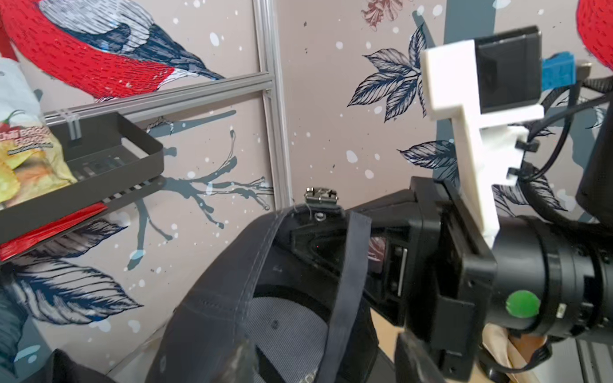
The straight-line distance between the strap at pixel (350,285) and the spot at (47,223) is fourteen inches.
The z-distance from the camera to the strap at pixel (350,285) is six inches.
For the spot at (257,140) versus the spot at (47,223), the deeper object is the spot at (257,140).
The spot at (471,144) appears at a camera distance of five inches.
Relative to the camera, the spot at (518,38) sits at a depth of five inches.
